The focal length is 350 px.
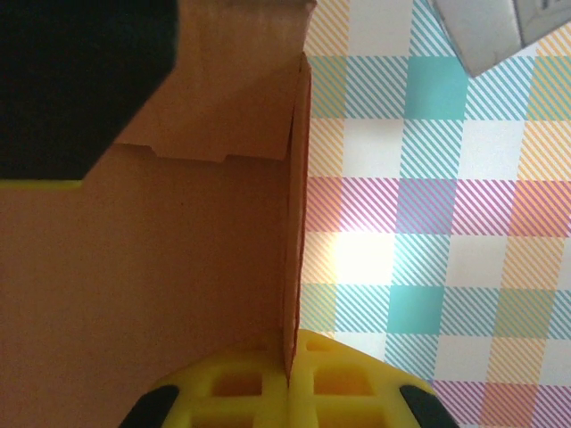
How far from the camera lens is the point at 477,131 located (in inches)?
20.41

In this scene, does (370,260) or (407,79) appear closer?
(407,79)

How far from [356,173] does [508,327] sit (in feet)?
1.204

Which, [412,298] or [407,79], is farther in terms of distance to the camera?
[412,298]

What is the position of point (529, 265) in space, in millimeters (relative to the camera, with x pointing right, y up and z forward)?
(398, -80, 556)

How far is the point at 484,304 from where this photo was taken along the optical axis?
1.881ft

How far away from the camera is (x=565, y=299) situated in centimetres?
56.5

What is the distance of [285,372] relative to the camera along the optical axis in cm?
6.9

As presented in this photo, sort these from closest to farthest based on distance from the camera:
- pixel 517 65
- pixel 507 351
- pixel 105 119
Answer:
pixel 105 119 < pixel 517 65 < pixel 507 351

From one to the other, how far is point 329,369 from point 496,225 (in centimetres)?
57.7

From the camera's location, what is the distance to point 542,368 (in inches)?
23.31

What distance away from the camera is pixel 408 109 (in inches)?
20.29

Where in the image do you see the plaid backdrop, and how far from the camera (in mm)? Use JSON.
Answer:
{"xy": [437, 223], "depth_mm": 548}

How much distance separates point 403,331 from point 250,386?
58.1cm

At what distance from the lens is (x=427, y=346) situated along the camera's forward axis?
59.3 centimetres

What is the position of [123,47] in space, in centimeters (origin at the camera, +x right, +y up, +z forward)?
(-1.6, 1.7, 3.6)

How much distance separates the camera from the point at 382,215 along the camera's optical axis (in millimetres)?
549

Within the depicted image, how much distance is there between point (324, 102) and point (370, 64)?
8.4 cm
